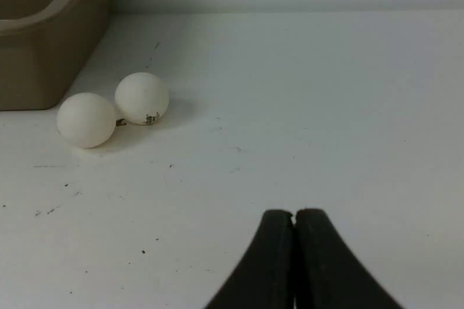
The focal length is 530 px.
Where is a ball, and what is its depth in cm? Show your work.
Location: (141, 94)
Edge pixels: (115, 98), (169, 98)
Apparent size = 169 − 115 = 54 px
Actual size ≈ 4.0 cm
Depth = focal length × actual size ÷ apparent size = 530 × 4.0 ÷ 54 = 39.3 cm
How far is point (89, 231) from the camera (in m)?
0.33
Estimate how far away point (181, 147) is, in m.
0.40
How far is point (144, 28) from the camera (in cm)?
56.3
